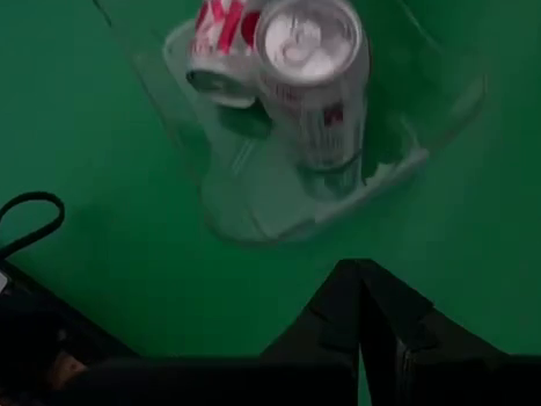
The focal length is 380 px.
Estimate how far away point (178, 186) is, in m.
0.315
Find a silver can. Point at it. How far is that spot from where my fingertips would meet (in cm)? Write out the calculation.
Where the fingertips would meet: at (352, 278), depth ~ 11.0 cm
Silver can: at (311, 36), depth ~ 20.4 cm
Forward = object depth - fingertip depth = 20.4 - 11.0 = 9.4 cm
Right of the fingertips ~ -1.4 cm
Down from the fingertips ~ -11.5 cm
Straight-line distance = sqrt(forward**2 + right**2 + down**2) = sqrt(9.4**2 + (-1.4)**2 + (-11.5)**2) = 14.9 cm
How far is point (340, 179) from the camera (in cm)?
30.8
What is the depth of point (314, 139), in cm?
25.5
